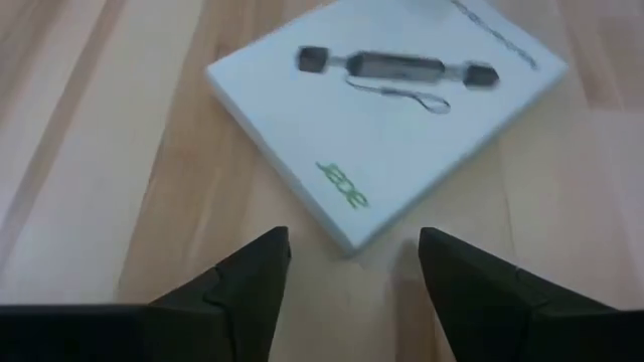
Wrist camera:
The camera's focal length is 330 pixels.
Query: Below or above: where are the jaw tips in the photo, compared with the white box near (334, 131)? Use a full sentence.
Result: In the photo, the jaw tips are below the white box near (334, 131).
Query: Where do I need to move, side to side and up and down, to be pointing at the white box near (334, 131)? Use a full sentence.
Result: You point straight at the white box after moving 0.3 in left and 1.2 in up.
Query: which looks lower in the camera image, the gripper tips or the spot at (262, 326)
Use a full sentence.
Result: The spot at (262, 326) is lower in the camera image.
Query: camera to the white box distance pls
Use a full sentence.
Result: Seen from the camera, the white box lies at a depth of 4.6 in.
